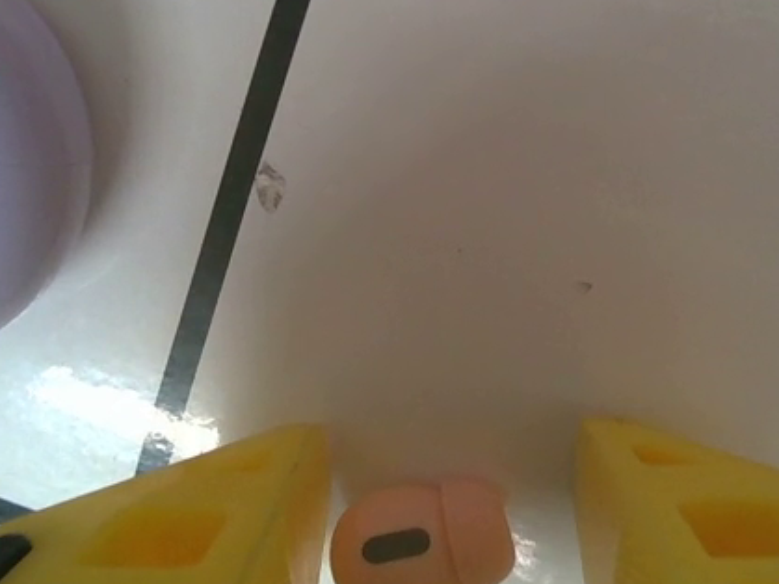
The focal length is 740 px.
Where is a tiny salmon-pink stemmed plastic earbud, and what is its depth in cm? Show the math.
Location: (415, 547)
Endpoints: (331, 570), (509, 532)
Size in the image = √((509 − 331)² + (570 − 532)²) = 182 px
Physical size ≈ 2.2 cm
Distance from the camera = focal length × physical size / size in the image = 740 × 2.2 / 182 = 8.9 cm
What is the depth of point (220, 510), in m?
0.069
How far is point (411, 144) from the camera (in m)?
0.089
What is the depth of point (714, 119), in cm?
8.6
